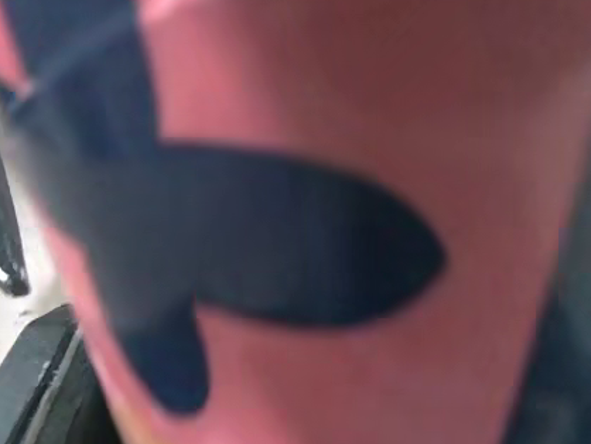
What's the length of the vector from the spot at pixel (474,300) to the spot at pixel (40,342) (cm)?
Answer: Roughly 5.4 cm.
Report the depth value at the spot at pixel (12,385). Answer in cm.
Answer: Depth: 6.3 cm.
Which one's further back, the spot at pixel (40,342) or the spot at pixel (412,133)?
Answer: It's the spot at pixel (40,342).
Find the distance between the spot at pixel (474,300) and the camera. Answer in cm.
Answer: 4.2 cm or so.
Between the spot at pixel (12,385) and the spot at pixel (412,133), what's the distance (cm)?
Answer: Just about 5.3 cm.
